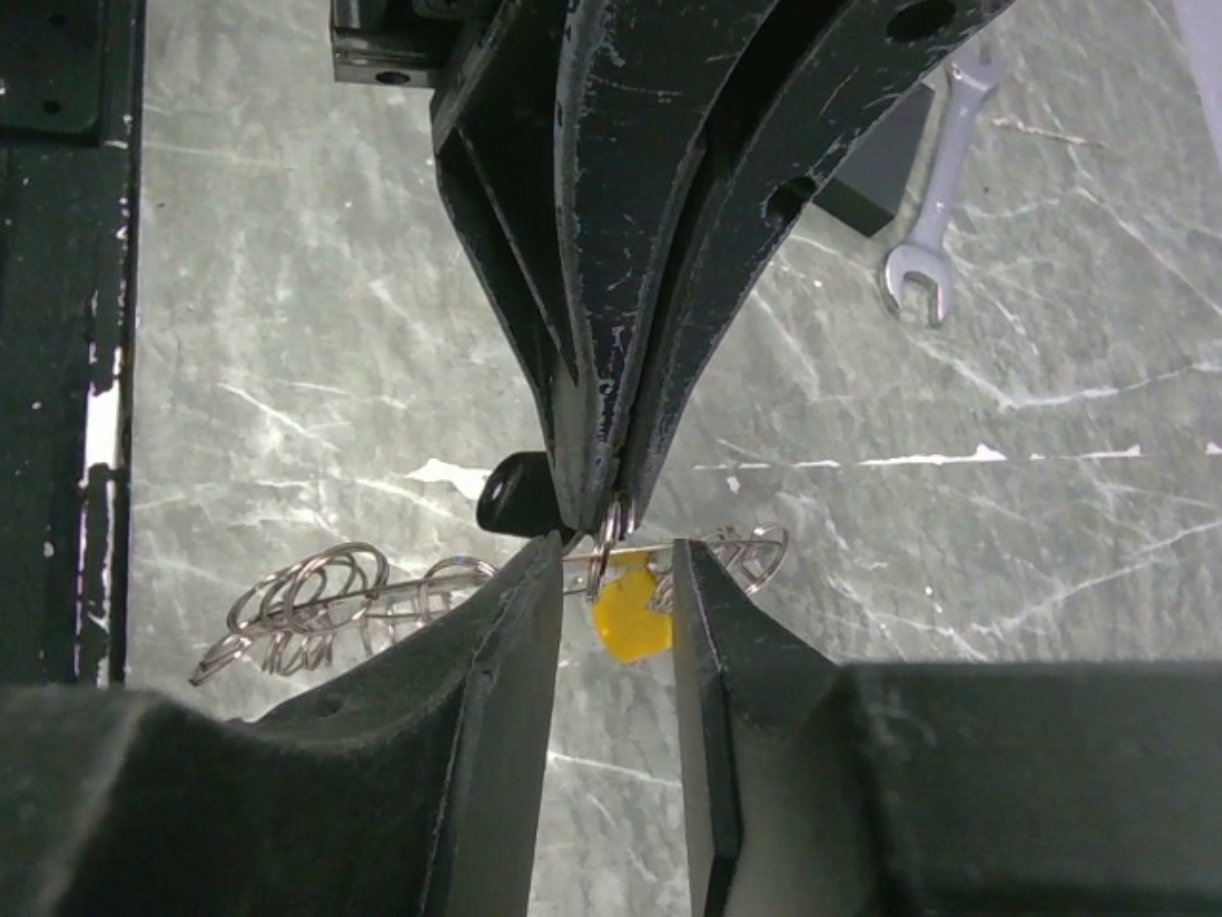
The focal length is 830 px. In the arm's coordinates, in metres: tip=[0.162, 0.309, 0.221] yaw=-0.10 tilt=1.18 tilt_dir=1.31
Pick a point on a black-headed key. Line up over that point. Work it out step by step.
Black-headed key: at (512, 497)
Going straight down, the gripper lands at: (455, 636)
Offset right in the picture ~ -0.009 m (measured parallel to the ground, though from here the point appears right of the landing spot)
Offset up in the picture ~ 0.023 m
Picture right, in the arm's axes = (cos(yaw), sin(yaw)) = (cos(-0.10), sin(-0.10)) = (0.995, -0.100)
Picture up, in the arm's axes = (-sin(yaw), cos(yaw)) = (0.100, 0.995)
Move = offset right * picture right + offset up * picture up = -0.009 * (0.995, -0.100) + 0.023 * (0.100, 0.995) = (-0.007, 0.024) m
Goal = tip + move = (0.162, 0.309) + (-0.007, 0.024) = (0.155, 0.333) m
Distance to move = sqrt((-0.007)**2 + 0.024**2) = 0.025 m
Lined up already (within 0.02 m)? 0.025 >= 0.02, so no
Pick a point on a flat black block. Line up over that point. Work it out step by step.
Flat black block: at (886, 165)
Going straight down, the gripper lands at: (455, 636)
Offset right in the picture ~ 0.215 m
Offset up in the picture ~ 0.259 m
Picture right, in the arm's axes = (cos(yaw), sin(yaw)) = (cos(-0.10), sin(-0.10)) = (0.995, -0.100)
Picture up, in the arm's axes = (-sin(yaw), cos(yaw)) = (0.100, 0.995)
Move = offset right * picture right + offset up * picture up = 0.215 * (0.995, -0.100) + 0.259 * (0.100, 0.995) = (0.240, 0.236) m
Goal = tip + move = (0.162, 0.309) + (0.240, 0.236) = (0.402, 0.545) m
Distance to move = sqrt(0.240**2 + 0.236**2) = 0.337 m
Lined up already (within 0.02 m)? 0.337 >= 0.02, so no
